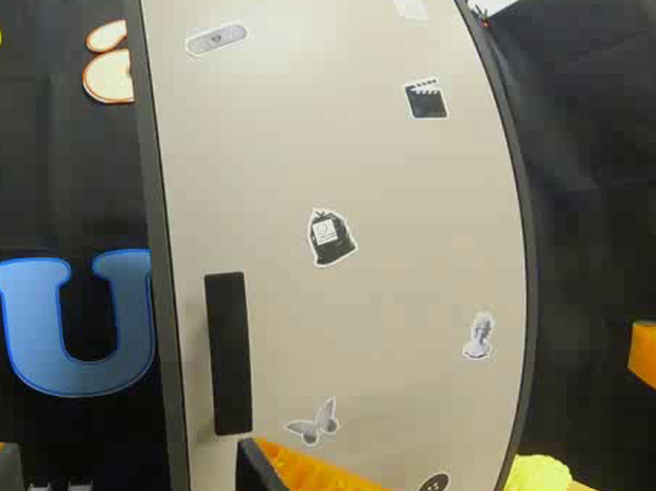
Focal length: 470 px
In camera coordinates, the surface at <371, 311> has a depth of 40.6 cm.
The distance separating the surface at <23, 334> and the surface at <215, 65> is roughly 64.3 cm.
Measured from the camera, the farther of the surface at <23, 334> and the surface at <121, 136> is the surface at <121, 136>.
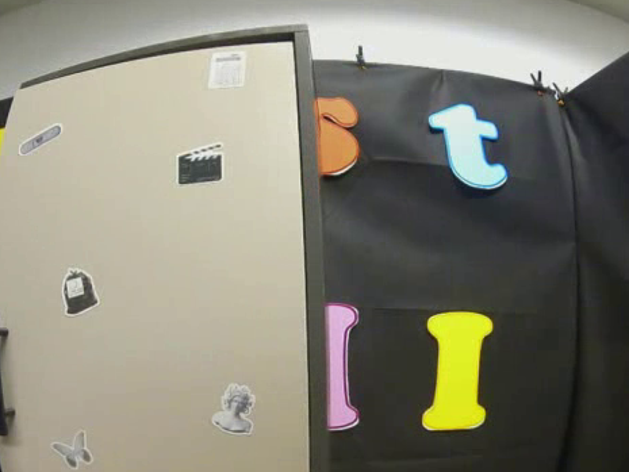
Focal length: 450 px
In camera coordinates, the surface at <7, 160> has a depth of 46.2 cm.
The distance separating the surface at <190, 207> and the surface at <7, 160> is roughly 28.7 cm.
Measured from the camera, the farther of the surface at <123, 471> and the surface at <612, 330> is the surface at <612, 330>.
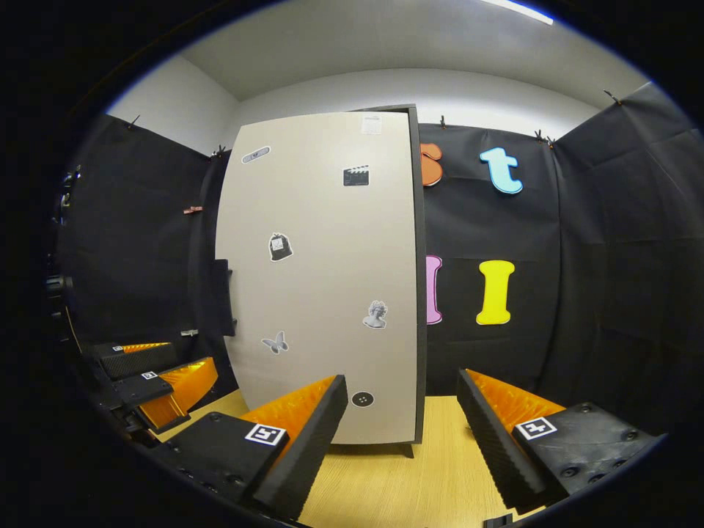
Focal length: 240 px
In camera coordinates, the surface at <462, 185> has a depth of 99.6 cm.
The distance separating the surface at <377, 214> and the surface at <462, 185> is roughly 84.0 cm.
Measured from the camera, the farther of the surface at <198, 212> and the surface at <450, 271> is the surface at <198, 212>.
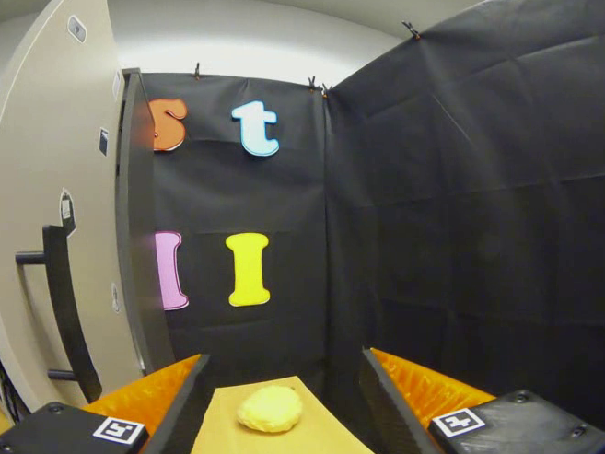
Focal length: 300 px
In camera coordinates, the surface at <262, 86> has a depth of 138.9 cm.
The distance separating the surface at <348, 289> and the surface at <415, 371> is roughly 107.4 cm.
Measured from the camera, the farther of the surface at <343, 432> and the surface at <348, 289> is the surface at <348, 289>.
